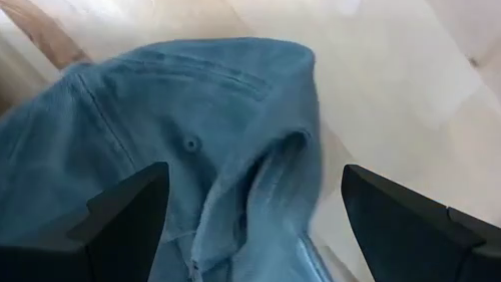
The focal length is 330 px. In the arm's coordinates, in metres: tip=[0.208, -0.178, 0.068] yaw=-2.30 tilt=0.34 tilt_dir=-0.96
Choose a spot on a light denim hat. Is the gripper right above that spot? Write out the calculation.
Light denim hat: pixel (201, 131)
Where the gripper would land: (246, 162)
Gap right in the image ~ -0.021 m
Gap up in the image ~ 0.013 m
Image right, in the arm's axes = (cos(yaw), sin(yaw)) = (cos(-2.30), sin(-2.30)) = (-0.666, -0.746)
Image up, in the arm's axes = (-sin(yaw), cos(yaw)) = (0.746, -0.666)
Move = gap right * image right + gap up * image up = -0.021 * (-0.666, -0.746) + 0.013 * (0.746, -0.666) = (0.024, 0.007) m
Target = tip + move = (0.208, -0.178) + (0.024, 0.007) = (0.232, -0.171) m
Distance to move = sqrt(0.024**2 + 0.007**2) = 0.025 m
Lined up (within 0.02 m)? 0.025 >= 0.02, so no
